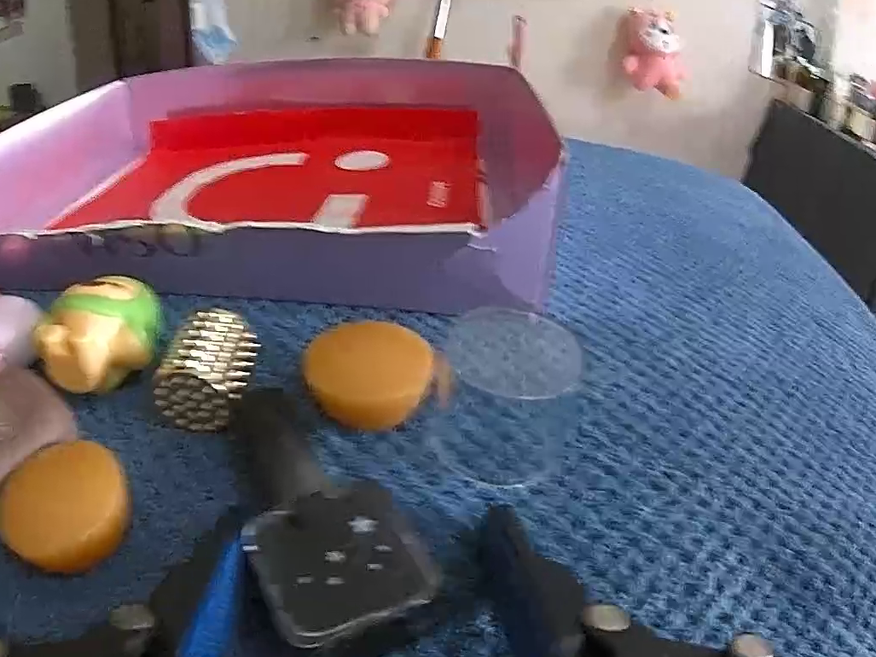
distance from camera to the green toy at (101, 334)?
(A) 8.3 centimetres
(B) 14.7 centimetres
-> B
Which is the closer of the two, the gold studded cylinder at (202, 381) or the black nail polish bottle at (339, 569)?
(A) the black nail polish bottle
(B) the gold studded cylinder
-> A
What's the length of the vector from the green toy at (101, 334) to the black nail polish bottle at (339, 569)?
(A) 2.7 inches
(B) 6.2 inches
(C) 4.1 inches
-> C
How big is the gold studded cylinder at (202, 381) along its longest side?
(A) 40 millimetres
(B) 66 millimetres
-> A
